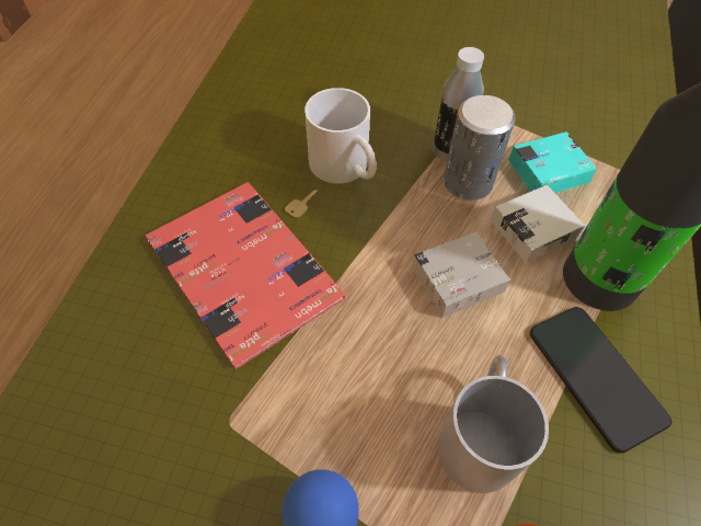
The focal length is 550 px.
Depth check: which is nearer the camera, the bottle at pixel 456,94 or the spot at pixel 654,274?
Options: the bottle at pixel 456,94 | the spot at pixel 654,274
the spot at pixel 654,274
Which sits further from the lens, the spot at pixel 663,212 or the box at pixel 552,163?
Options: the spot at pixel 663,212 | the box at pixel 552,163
the box at pixel 552,163
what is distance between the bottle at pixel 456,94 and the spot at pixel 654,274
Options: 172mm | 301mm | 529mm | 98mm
301mm
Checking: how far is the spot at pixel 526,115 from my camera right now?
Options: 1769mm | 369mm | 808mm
808mm
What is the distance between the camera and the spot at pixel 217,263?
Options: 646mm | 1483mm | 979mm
646mm
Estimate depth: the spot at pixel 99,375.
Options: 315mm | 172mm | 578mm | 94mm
578mm
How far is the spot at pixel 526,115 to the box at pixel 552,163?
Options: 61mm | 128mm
128mm
